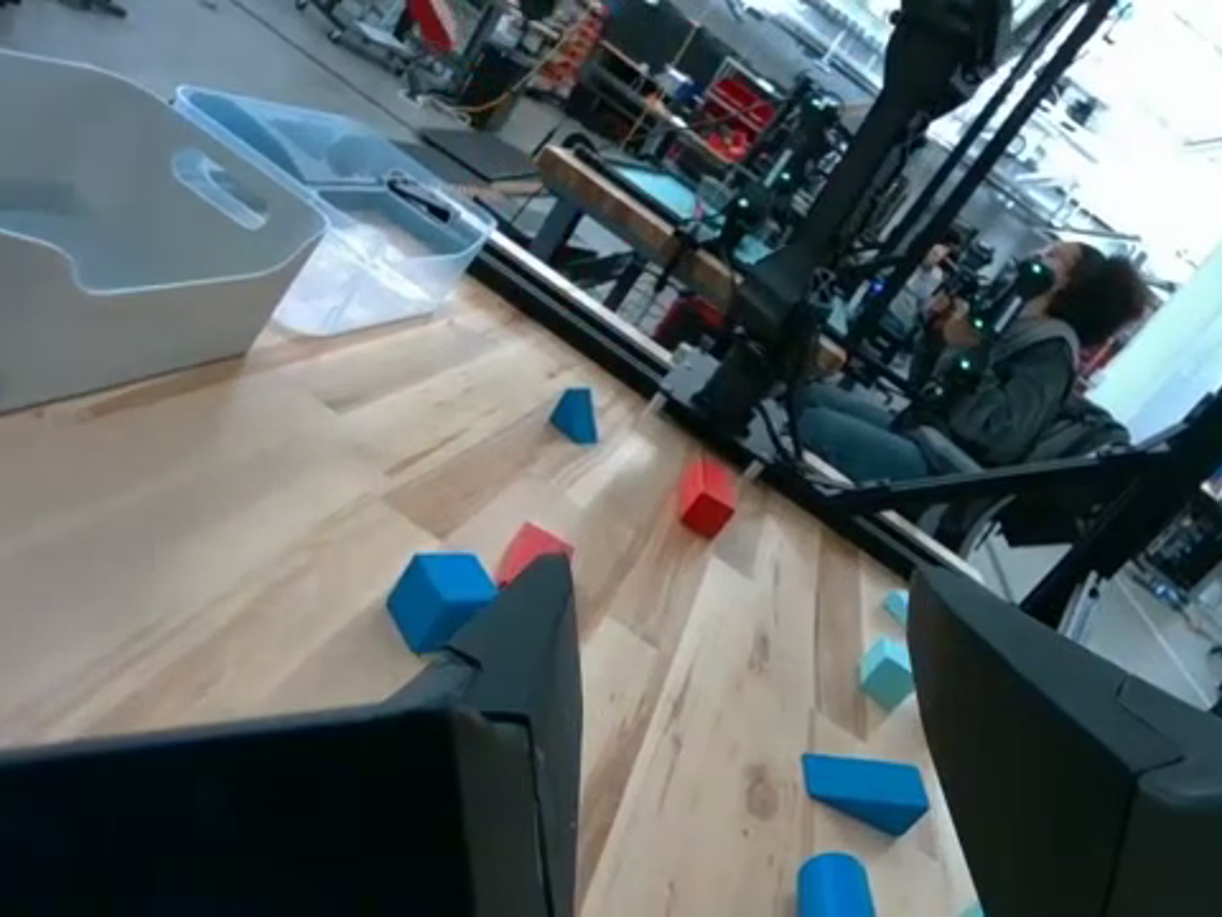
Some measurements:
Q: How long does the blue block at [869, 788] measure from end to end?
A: 6.7 cm
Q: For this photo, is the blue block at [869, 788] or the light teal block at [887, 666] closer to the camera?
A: the blue block
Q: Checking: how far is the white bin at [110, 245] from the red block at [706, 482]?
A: 37.7 cm
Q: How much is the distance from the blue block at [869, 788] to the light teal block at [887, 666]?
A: 12.6 cm
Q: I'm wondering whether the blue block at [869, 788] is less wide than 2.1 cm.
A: no
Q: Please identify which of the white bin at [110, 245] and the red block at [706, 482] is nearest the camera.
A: the white bin
